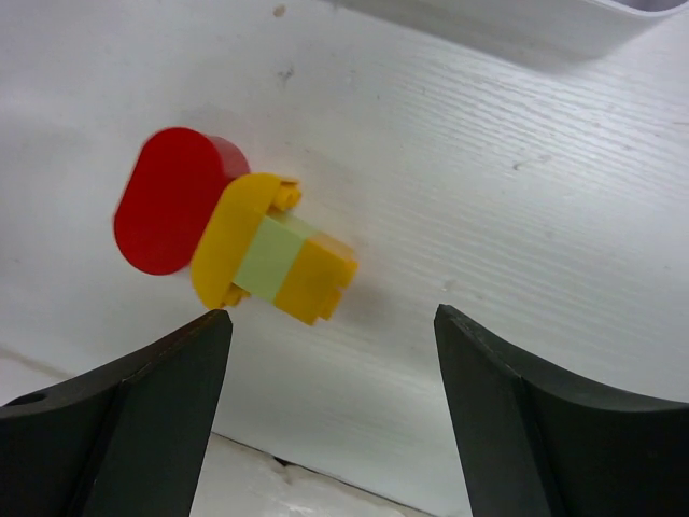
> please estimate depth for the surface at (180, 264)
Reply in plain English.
It's roughly 17.6cm from the lens.
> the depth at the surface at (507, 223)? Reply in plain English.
It's roughly 19.0cm from the lens.
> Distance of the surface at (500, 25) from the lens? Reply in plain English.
The surface at (500, 25) sits about 17.4cm away.
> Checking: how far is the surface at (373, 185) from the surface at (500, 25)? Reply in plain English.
I'd say 8.4cm.
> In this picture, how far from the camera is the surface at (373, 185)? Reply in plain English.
Depth: 19.3cm.
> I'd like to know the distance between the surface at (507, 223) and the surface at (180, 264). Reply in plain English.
The distance is about 14.3cm.
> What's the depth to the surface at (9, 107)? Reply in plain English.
The camera is 20.5cm from the surface at (9, 107).
